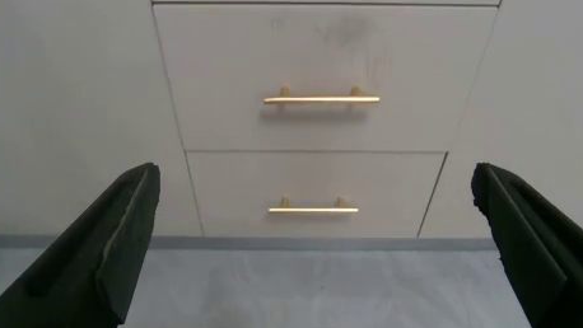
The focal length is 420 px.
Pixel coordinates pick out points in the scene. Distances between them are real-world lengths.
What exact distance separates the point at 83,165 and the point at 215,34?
34.5cm

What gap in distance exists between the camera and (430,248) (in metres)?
0.86

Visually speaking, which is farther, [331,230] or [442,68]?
[331,230]

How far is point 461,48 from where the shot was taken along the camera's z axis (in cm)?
55.7

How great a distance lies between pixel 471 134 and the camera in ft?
2.18

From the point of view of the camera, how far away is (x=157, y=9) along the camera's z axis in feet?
1.68

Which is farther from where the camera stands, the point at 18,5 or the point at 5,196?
the point at 5,196

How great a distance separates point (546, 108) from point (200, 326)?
661mm

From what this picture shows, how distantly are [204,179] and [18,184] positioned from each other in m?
0.33

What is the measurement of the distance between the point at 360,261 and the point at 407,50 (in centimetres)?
44.1

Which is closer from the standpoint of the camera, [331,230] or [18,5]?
[18,5]

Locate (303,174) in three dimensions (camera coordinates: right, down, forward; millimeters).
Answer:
(22, 19, 717)

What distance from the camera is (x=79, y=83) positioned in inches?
23.01

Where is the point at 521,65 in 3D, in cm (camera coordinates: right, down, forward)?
(31.6, -13.5, 58.0)

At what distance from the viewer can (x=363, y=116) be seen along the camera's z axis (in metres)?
0.63

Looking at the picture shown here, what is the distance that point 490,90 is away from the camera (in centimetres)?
60.8

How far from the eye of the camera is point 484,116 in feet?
2.10

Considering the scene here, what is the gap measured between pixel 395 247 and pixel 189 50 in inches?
22.42

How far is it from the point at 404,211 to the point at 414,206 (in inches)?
0.85

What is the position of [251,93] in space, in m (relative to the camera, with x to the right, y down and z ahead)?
(-0.056, -0.100, 0.599)

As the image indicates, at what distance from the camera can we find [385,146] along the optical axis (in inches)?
26.67
